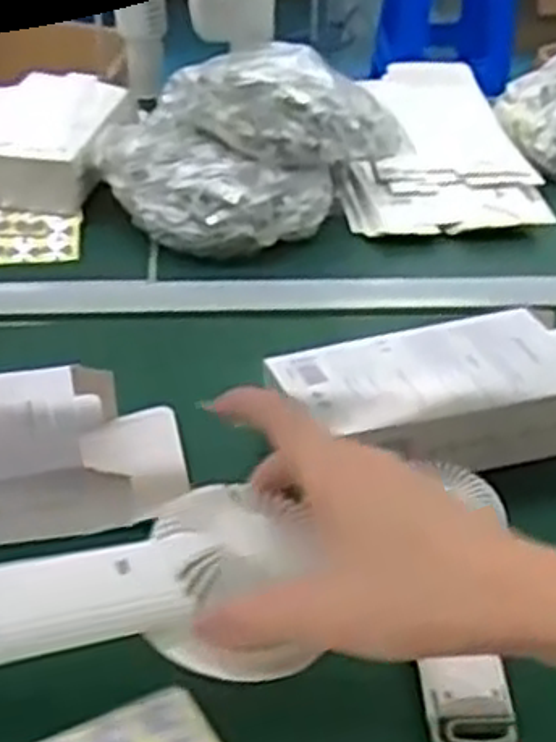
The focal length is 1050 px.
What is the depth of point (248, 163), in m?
0.82
